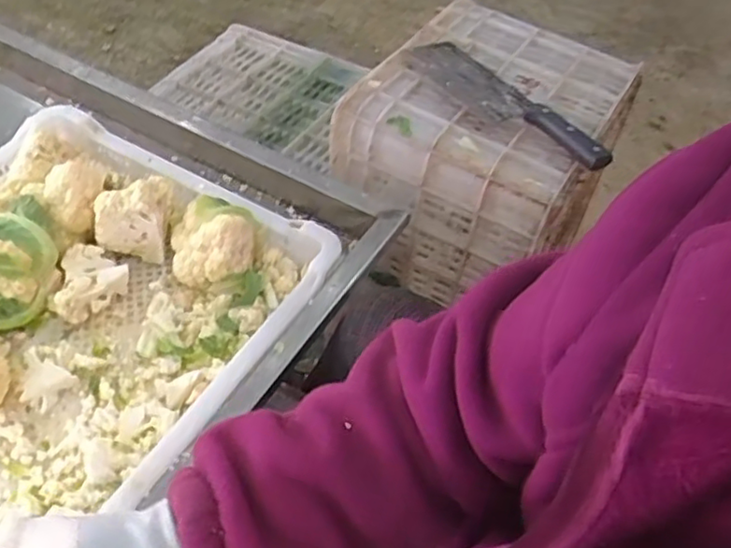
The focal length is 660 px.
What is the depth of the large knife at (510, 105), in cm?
78.1
